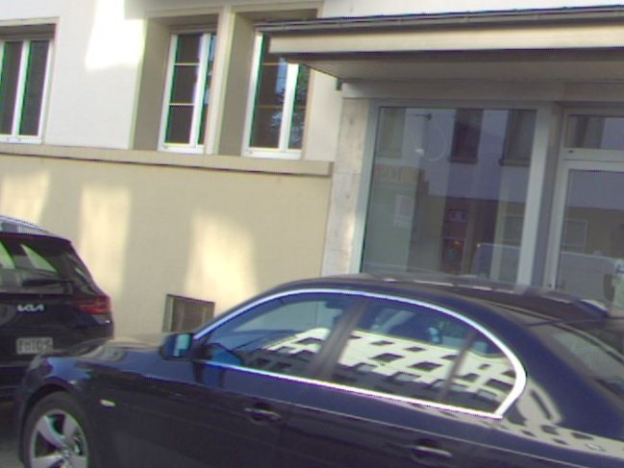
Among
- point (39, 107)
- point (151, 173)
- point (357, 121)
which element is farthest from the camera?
point (39, 107)

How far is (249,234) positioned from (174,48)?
295 cm

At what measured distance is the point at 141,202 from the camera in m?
11.7

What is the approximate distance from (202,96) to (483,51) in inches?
201

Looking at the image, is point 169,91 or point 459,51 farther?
point 169,91

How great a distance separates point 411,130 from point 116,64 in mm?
4253

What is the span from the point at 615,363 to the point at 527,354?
448 millimetres

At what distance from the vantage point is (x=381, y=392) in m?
4.02

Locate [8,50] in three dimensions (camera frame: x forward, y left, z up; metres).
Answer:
(14.87, 4.11, 2.46)

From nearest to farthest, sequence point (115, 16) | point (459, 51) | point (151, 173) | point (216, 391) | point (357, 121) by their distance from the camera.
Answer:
1. point (216, 391)
2. point (459, 51)
3. point (357, 121)
4. point (151, 173)
5. point (115, 16)

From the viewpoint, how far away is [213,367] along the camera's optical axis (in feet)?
15.2

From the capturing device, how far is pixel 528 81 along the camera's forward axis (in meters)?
7.96

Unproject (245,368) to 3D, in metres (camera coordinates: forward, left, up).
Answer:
(4.72, 0.30, -0.62)

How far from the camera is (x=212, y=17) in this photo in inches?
442

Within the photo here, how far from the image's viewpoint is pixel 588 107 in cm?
776

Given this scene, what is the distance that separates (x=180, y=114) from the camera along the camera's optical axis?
1298 cm

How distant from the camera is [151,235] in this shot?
11483mm

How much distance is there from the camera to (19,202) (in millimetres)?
13345

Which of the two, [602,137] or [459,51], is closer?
[459,51]

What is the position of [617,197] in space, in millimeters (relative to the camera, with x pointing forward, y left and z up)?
(12754, -4233, 515)

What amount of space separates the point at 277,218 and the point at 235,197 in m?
0.69

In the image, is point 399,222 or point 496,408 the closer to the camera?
point 496,408

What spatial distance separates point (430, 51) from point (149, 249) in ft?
16.4
